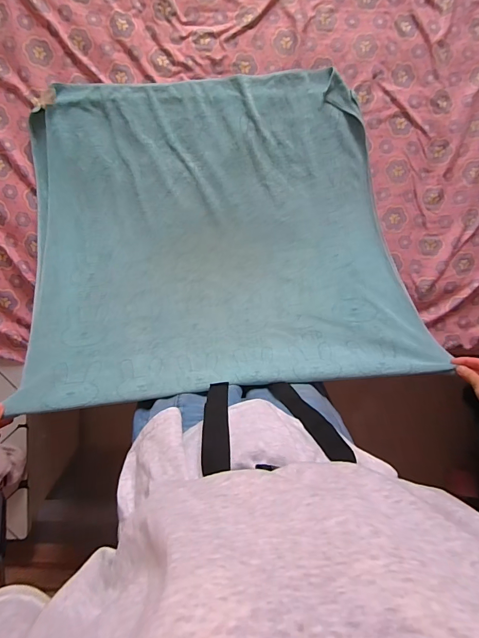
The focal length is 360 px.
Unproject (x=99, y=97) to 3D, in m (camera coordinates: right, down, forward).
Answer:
(-0.290, -0.459, 0.663)

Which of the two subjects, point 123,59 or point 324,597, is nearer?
point 324,597

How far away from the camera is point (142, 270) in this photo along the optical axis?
72.8 centimetres

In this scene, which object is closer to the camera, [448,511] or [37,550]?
[448,511]

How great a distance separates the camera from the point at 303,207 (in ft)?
2.525

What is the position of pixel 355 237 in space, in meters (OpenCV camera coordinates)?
(0.248, -0.182, 0.773)

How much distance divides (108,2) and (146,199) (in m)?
0.401

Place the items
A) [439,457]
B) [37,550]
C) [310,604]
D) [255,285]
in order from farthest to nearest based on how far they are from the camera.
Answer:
[439,457], [37,550], [255,285], [310,604]

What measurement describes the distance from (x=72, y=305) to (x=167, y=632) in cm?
58.7

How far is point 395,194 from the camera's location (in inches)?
31.36

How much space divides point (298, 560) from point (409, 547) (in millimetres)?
62

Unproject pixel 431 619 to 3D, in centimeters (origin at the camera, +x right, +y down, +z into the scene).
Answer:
(8.4, 13.1, 18.5)

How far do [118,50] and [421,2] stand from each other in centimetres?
64.9

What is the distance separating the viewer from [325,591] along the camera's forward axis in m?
0.202

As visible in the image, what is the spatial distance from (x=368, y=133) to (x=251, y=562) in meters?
0.807

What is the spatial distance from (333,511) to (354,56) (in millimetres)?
846

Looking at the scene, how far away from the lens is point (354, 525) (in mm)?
240

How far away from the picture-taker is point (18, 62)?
0.626 meters

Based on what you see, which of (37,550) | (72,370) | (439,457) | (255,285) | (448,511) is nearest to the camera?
(448,511)

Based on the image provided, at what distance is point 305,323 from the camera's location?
0.734m

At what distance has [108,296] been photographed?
0.694 m

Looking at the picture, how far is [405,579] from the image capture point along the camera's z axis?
20.2 cm

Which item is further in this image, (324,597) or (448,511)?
(448,511)
